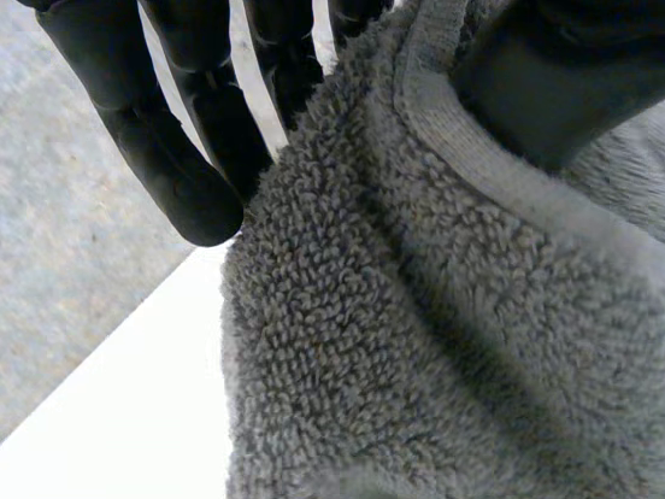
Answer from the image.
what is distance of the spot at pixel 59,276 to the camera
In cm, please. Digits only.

56.4

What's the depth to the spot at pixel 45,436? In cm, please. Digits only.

51.2

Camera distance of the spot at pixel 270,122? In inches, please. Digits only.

26.0

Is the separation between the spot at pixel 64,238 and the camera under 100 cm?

yep

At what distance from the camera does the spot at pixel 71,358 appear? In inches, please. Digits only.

23.1

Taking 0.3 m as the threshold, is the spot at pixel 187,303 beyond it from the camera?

yep

